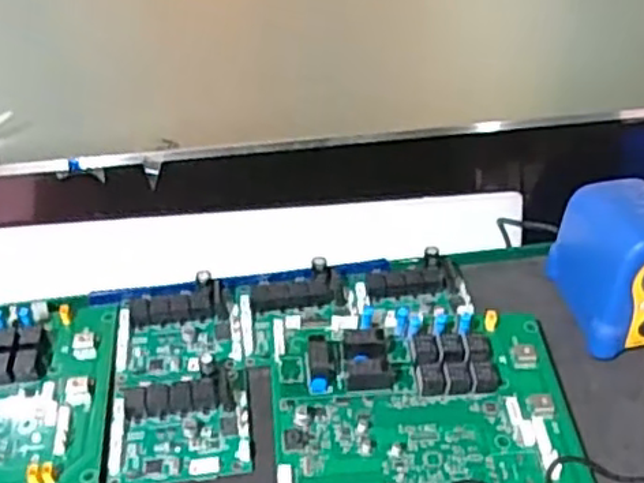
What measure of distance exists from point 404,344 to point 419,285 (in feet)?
0.341

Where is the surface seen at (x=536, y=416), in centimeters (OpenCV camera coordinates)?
(14.7, 12.0, 52.3)

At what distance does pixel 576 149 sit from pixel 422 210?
394 millimetres

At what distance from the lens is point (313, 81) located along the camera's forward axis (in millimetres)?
1142

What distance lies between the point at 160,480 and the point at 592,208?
1.236 ft

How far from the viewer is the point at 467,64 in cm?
120.9

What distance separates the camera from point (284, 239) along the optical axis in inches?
39.38

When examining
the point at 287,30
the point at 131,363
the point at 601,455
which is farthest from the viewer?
the point at 287,30

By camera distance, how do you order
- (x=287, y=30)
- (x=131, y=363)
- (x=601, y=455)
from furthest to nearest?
(x=287, y=30), (x=131, y=363), (x=601, y=455)

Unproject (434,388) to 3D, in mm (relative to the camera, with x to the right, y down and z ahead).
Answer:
(78, 101, 535)

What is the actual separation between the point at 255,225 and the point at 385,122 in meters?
0.298

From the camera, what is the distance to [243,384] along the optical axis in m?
0.586

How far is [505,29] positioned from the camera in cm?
120.9

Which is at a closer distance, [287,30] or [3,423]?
[3,423]

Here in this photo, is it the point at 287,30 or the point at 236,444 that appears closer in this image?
the point at 236,444

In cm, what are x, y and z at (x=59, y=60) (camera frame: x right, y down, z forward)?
(-29.7, -20.5, 93.2)

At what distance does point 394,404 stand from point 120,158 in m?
0.559

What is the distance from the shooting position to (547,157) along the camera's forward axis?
1.270m

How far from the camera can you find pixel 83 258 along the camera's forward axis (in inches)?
38.09

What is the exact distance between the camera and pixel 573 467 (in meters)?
0.498

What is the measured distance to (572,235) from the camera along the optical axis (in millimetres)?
622

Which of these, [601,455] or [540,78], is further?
[540,78]

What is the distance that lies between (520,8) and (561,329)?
0.738 metres
